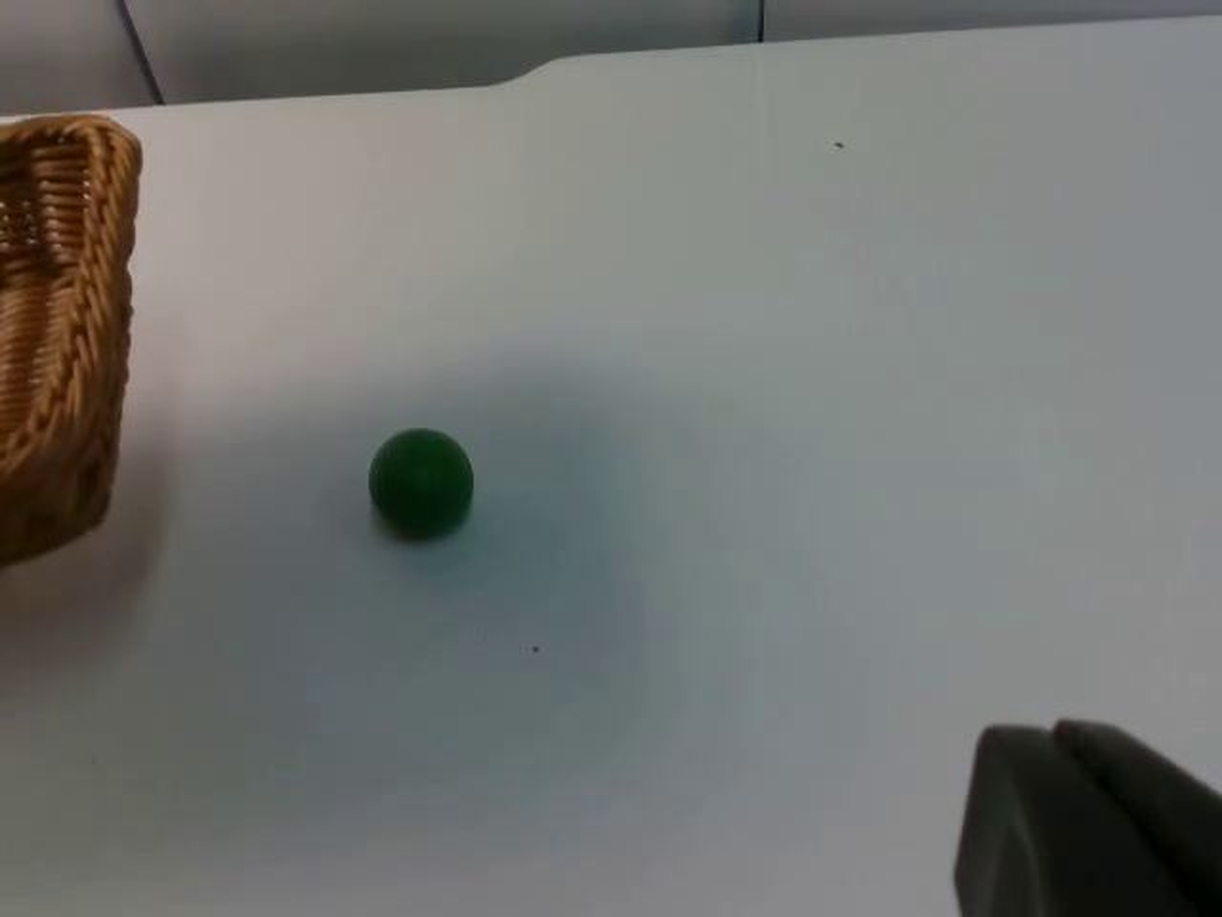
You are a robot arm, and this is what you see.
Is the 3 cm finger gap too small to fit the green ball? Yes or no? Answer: yes
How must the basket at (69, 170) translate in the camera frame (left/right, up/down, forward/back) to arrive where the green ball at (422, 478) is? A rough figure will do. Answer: 15 cm to the right, 13 cm down, 2 cm back
